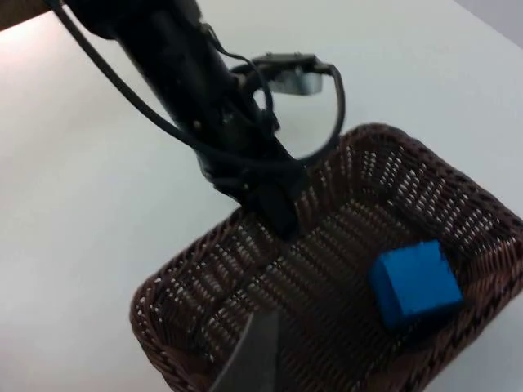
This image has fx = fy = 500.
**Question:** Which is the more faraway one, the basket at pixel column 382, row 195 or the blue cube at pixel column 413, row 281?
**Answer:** The basket sits farther back.

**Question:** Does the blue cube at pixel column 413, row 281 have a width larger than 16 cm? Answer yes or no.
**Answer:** No.

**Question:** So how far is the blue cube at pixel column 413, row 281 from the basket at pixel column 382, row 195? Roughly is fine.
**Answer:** I'd say 12 cm.

